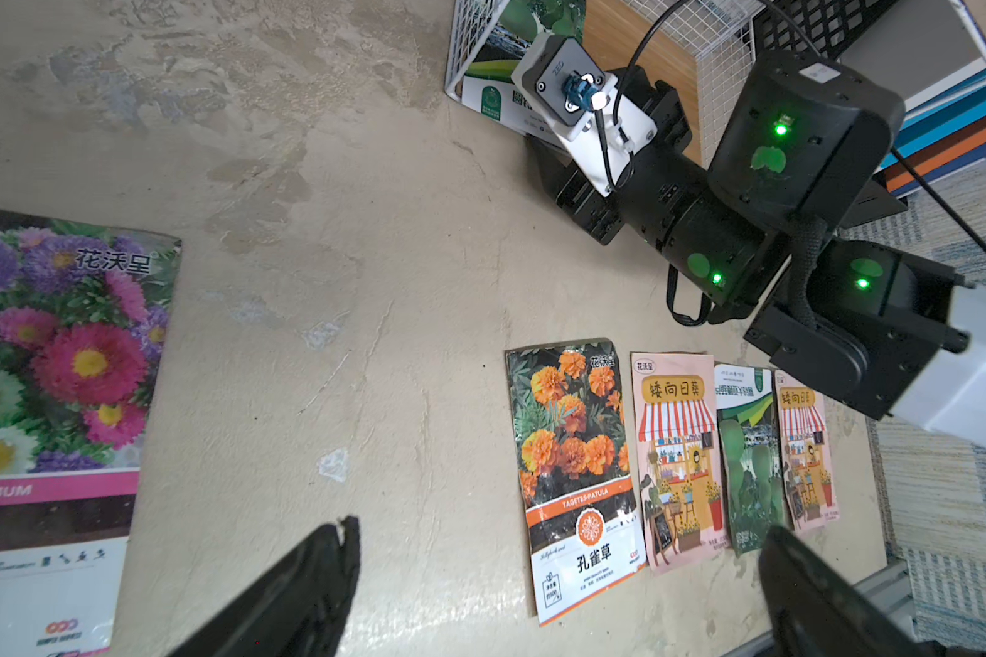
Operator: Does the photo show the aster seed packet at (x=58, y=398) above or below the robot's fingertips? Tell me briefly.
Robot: The aster seed packet at (x=58, y=398) appears above the robot's fingertips in the photo.
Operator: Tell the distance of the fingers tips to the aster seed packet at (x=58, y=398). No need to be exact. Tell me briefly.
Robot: About 23 cm from the aster seed packet at (x=58, y=398).
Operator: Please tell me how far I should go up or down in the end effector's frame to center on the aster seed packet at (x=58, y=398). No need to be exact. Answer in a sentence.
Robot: For the arm to point straight at the aster seed packet at (x=58, y=398), its up/down shift in the gripper's frame is 3 cm down.
